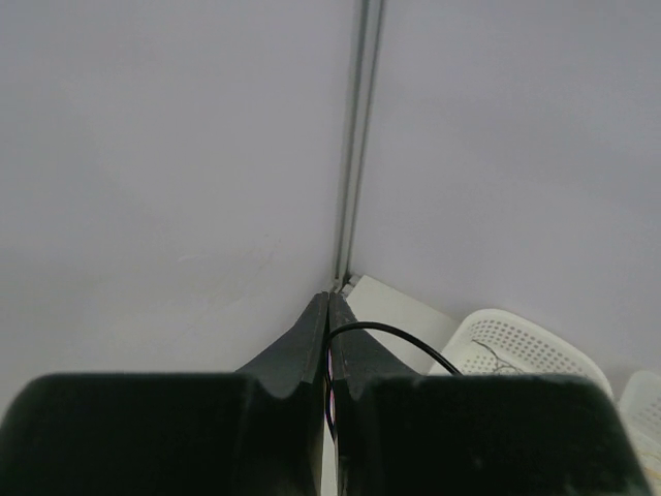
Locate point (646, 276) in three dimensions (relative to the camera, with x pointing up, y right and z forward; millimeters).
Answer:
(-29, 410, 524)

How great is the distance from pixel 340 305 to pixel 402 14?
479mm

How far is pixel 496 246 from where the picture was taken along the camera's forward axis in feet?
2.043

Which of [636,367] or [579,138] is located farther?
[636,367]

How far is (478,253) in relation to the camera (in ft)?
2.133

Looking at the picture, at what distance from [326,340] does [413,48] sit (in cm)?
50.3

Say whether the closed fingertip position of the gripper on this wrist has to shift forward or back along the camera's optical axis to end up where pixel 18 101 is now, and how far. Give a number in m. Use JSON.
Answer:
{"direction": "forward", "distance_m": 0.078}

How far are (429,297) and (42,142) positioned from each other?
0.663 meters

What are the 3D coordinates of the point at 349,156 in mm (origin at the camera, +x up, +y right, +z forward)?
(153, 26, 633)

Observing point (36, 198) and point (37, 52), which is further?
point (36, 198)

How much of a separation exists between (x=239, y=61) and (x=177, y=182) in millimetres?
121

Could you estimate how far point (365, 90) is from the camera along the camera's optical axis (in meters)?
0.558

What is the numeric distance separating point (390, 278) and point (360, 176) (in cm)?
22.9

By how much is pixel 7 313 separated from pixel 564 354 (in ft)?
2.368

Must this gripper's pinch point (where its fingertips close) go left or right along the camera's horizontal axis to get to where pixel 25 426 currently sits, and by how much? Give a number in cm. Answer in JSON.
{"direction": "left", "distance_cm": 2.3}

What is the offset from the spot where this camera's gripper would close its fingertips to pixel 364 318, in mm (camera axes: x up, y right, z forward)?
(-104, 61, 619)

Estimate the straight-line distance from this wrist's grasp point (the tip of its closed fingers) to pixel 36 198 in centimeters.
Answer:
22.5

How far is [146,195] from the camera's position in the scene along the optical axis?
13.21 inches

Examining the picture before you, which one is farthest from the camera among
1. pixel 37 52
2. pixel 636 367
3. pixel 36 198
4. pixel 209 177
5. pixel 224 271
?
pixel 636 367

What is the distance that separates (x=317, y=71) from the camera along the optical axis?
18.58 inches

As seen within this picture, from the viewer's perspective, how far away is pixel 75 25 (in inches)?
9.27

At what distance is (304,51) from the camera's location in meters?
0.432

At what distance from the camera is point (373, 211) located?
2.352ft

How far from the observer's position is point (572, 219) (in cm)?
53.0

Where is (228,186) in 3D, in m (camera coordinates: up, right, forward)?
(0.071, -0.109, 0.426)

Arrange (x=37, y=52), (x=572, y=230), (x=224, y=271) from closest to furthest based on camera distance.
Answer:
(x=37, y=52), (x=224, y=271), (x=572, y=230)

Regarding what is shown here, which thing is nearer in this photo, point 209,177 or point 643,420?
point 209,177
